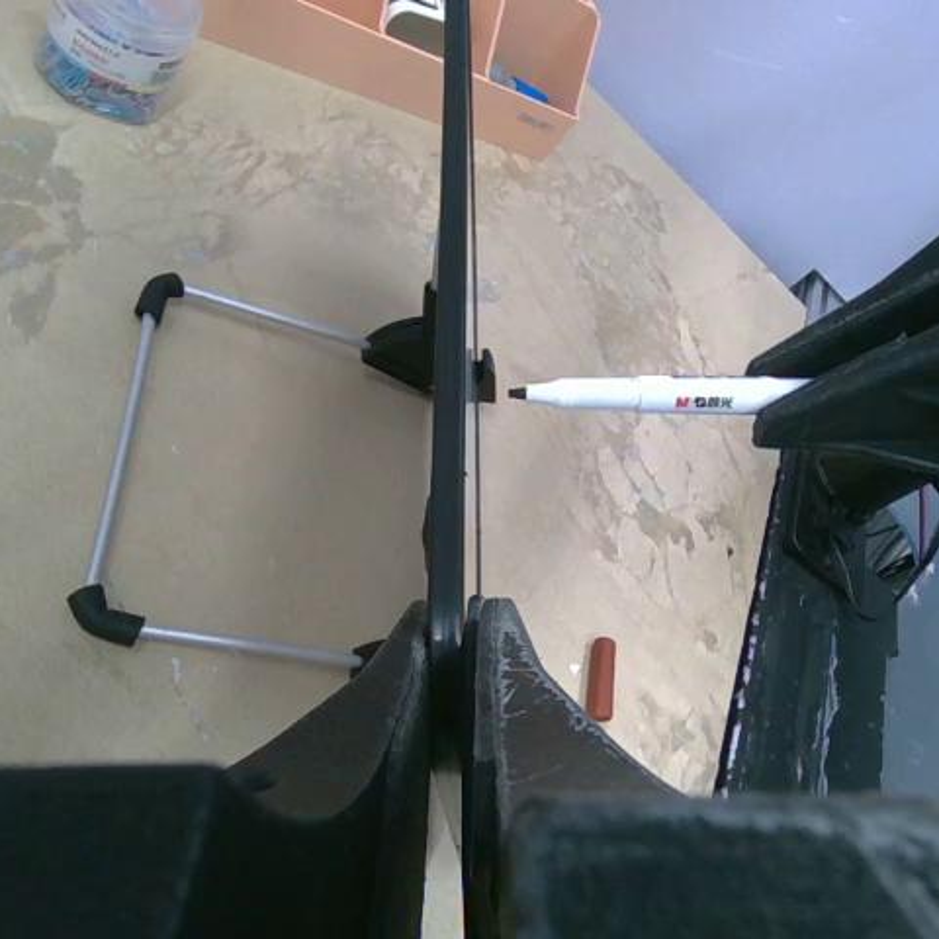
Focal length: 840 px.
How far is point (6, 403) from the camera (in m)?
0.296
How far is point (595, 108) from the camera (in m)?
0.723
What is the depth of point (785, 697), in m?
0.478
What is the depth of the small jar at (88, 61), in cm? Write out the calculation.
Real size ~ 6.2 cm
Endpoints: (36, 61), (180, 61)
Size in the image = 180 - 36 = 144 px
Depth = focal length * real size / size in the image = 840 * 6.2 / 144 = 36.2 cm
